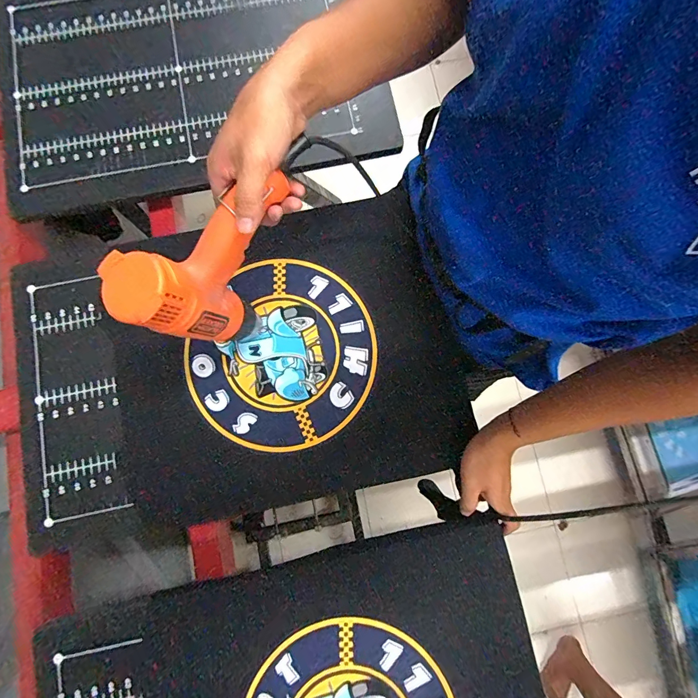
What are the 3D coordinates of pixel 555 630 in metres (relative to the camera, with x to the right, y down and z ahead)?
(0.707, 0.963, 1.317)

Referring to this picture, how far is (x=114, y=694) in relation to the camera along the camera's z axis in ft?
1.52

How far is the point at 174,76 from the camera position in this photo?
0.62m

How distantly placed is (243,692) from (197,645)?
7.8cm

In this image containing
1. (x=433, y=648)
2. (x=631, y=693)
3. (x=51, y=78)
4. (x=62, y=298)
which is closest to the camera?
(x=433, y=648)

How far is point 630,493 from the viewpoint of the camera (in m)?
1.33

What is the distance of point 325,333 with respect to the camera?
0.54 m

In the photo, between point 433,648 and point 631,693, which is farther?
point 631,693

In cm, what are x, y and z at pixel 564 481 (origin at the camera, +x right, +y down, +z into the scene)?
(80.4, 49.6, 143.8)

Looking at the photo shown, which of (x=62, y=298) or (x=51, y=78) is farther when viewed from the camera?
(x=51, y=78)

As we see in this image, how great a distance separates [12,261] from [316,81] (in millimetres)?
634

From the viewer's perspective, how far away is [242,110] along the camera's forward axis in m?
0.30

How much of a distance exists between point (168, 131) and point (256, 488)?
55.5cm

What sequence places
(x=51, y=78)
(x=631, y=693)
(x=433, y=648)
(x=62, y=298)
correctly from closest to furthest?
(x=433, y=648) → (x=62, y=298) → (x=51, y=78) → (x=631, y=693)

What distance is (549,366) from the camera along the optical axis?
497mm

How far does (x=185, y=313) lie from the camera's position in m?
0.35

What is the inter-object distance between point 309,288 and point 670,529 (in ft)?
5.20

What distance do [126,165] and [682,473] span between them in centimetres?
188.7

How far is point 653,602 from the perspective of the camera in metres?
1.25

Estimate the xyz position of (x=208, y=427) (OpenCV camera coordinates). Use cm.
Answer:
(-19.0, 10.6, 52.3)

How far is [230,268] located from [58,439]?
1.219 feet

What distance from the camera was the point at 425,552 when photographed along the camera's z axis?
52.0cm
